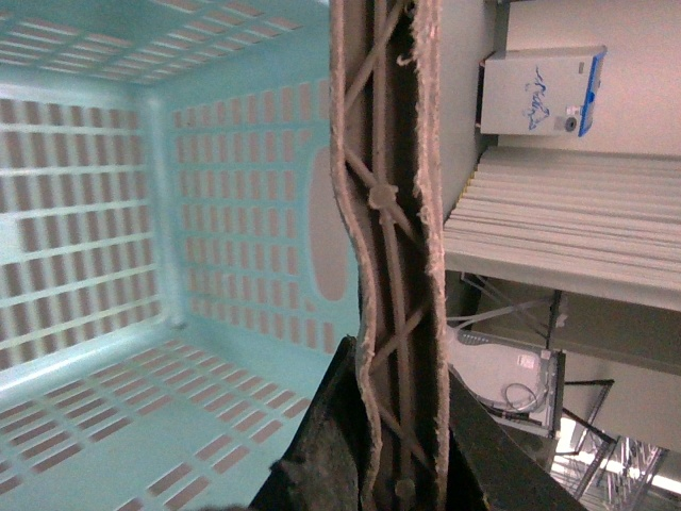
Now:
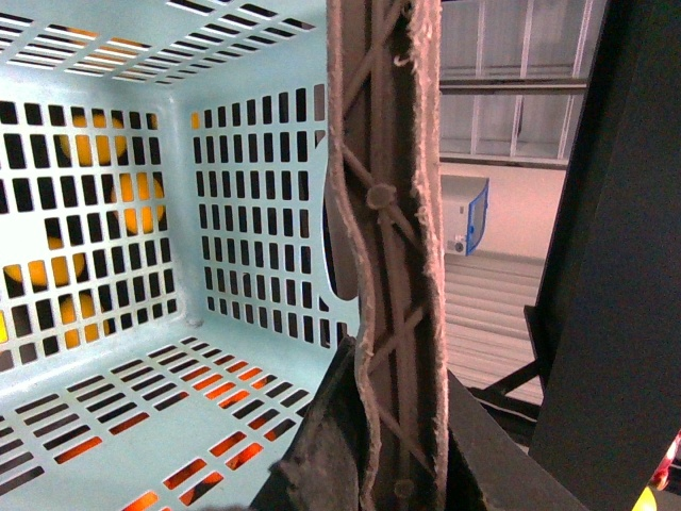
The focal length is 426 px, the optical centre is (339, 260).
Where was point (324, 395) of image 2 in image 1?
on the gripper
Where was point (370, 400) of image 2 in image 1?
on the gripper
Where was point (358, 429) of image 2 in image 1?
on the gripper
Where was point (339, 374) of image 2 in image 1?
on the gripper
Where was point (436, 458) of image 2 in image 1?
on the gripper
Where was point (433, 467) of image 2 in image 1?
on the gripper
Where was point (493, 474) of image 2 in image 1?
on the gripper
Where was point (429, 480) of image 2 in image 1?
on the gripper
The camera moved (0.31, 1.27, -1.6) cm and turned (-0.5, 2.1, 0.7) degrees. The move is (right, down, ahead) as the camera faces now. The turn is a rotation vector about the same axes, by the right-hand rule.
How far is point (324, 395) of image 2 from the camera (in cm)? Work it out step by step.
In image 1: it moves with the camera, so can't triangulate
Estimated depth ≈ 7.7 cm
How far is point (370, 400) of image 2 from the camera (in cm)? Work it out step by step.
In image 1: it moves with the camera, so can't triangulate
Estimated depth ≈ 7.0 cm
